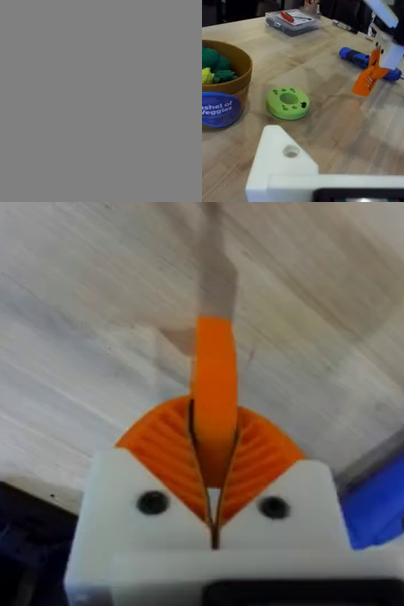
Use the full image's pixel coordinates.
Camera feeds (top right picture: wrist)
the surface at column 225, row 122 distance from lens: 13.4 inches
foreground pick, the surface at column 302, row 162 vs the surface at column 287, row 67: The surface at column 302, row 162
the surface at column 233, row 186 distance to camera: 10.9 inches
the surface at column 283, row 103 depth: 16.8 inches
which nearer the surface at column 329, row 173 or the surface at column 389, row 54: The surface at column 329, row 173
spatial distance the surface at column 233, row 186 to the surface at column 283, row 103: 7.6 inches
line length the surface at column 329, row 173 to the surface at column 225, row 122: 7.4 inches
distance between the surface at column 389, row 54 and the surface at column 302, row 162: 13.8 inches
